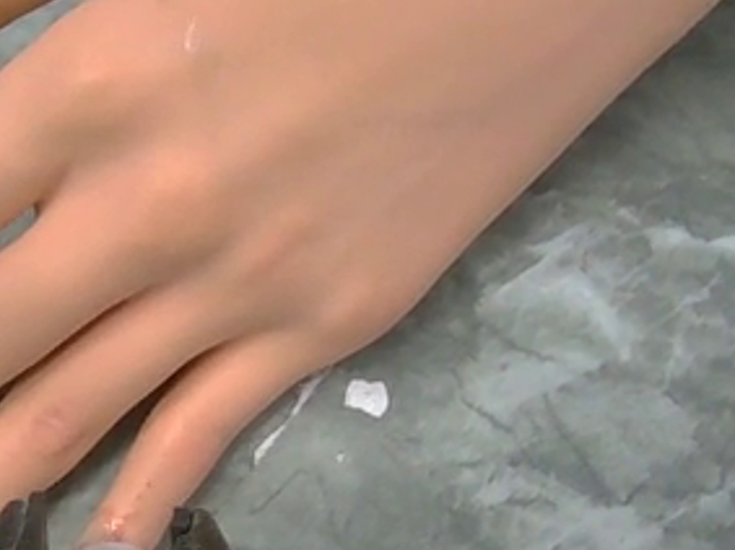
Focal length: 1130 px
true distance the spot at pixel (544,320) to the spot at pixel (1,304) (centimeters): 9.0
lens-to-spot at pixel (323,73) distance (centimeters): 15.9
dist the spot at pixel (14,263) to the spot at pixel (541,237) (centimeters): 8.9
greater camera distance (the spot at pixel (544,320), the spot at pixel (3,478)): spot at pixel (544,320)
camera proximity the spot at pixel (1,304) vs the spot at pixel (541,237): spot at pixel (1,304)
